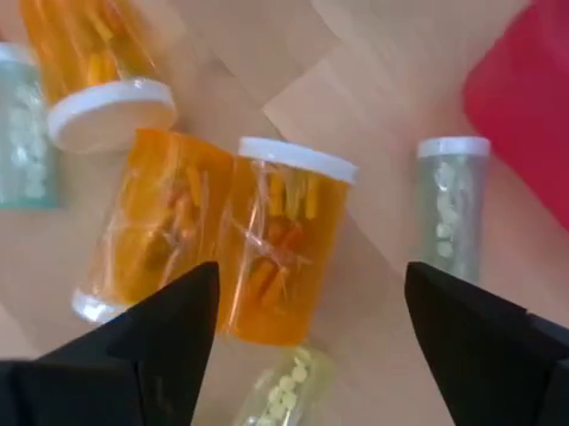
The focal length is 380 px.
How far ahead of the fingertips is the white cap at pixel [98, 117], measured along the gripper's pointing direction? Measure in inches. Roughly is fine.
Around 2in forward.
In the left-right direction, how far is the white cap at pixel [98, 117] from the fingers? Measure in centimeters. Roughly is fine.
Around 8cm to the left.
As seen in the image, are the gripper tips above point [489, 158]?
No.
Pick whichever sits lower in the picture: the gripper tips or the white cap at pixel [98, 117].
The gripper tips are lower in the picture.
